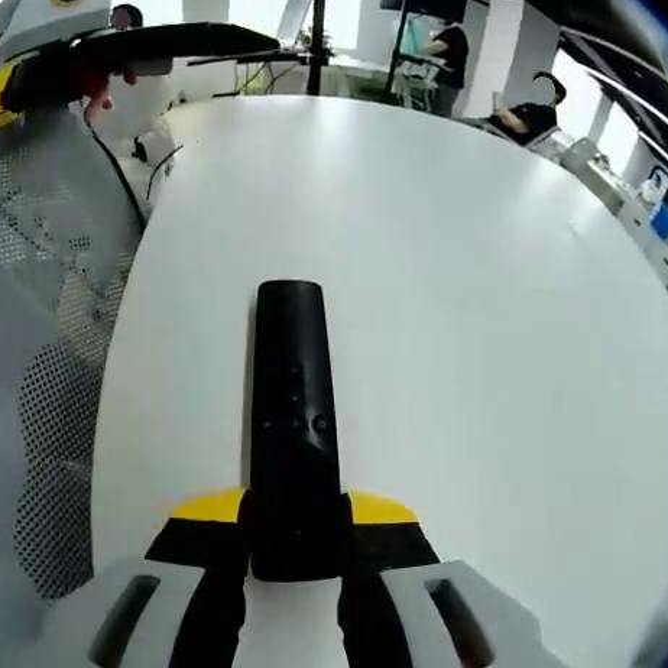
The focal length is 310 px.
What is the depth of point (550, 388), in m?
0.158
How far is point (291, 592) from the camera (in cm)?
10.2
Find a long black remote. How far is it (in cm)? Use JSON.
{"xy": [297, 508], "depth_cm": 10.5}
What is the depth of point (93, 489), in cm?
11.8
